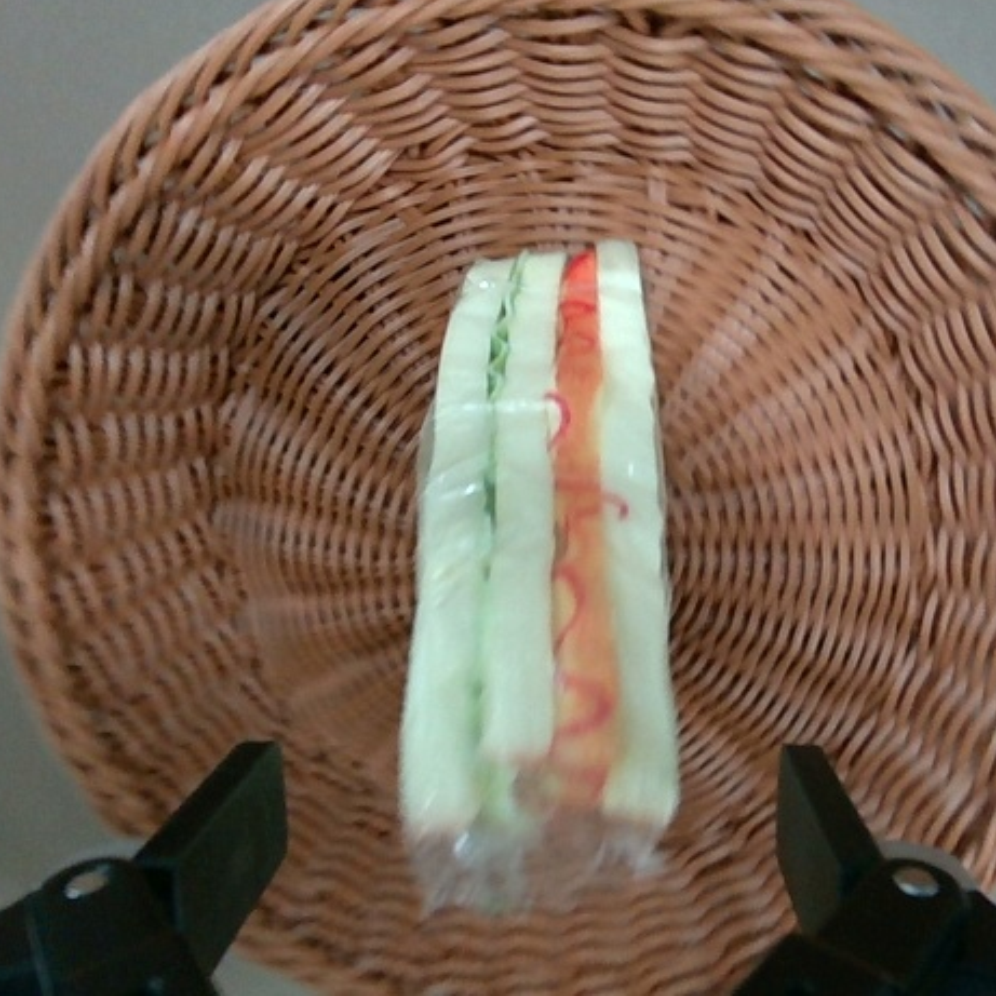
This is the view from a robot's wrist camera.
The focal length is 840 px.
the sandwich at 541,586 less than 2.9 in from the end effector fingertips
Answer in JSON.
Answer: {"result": true}
